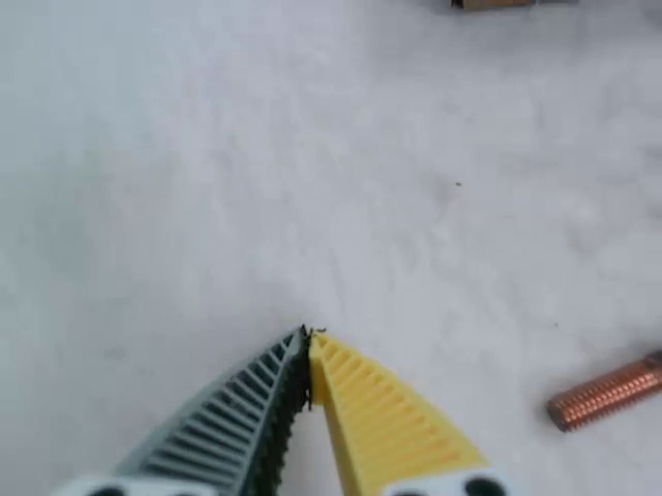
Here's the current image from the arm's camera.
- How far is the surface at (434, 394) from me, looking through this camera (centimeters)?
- 14.5 cm
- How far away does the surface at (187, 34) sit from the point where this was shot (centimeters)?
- 18.8 cm
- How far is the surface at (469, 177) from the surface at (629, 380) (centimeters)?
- 7.8 cm
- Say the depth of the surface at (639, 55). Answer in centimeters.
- 16.6 cm
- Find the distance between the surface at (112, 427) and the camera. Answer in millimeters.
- 152 mm
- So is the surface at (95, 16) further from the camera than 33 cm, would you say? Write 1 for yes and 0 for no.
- 0
